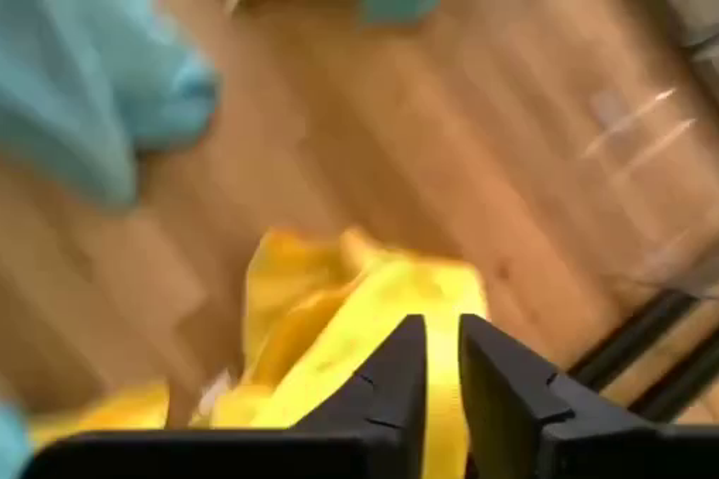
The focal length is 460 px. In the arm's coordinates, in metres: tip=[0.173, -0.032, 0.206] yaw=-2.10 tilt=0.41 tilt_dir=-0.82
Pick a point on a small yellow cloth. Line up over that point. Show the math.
Small yellow cloth: pixel (297, 303)
Spot straight below the gripper: (380, 291)
Error right in the picture: about -0.056 m
Error up in the picture: about -0.007 m
Picture right, in the arm's axes = (cos(yaw), sin(yaw)) = (cos(-2.10), sin(-2.10)) = (-0.505, -0.863)
Picture up, in the arm's axes = (-sin(yaw), cos(yaw)) = (0.863, -0.505)
Move = error right * picture right + error up * picture up = -0.056 * (-0.505, -0.863) + (-0.007) * (0.863, -0.505) = (0.022, 0.052) m
New position = tip + move = (0.173, -0.032) + (0.022, 0.052) = (0.195, 0.020) m
Distance to move = sqrt(0.022^2 + 0.052^2) = 0.056 m
Lined up to begin with (within 0.02 m)? 0.056 >= 0.02, so no
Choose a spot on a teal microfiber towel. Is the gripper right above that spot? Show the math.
Teal microfiber towel: pixel (79, 84)
Spot straight below the gripper: (380, 291)
Error right in the picture: about -0.179 m
Error up in the picture: about 0.122 m
Picture right, in the arm's axes = (cos(yaw), sin(yaw)) = (cos(-2.10), sin(-2.10)) = (-0.505, -0.863)
Picture up, in the arm's axes = (-sin(yaw), cos(yaw)) = (0.863, -0.505)
Move = error right * picture right + error up * picture up = -0.179 * (-0.505, -0.863) + 0.122 * (0.863, -0.505) = (0.196, 0.093) m
New position = tip + move = (0.173, -0.032) + (0.196, 0.093) = (0.369, 0.061) m
Distance to move = sqrt(0.196^2 + 0.093^2) = 0.217 m
Lined up (within 0.02 m)? 0.217 >= 0.02, so no
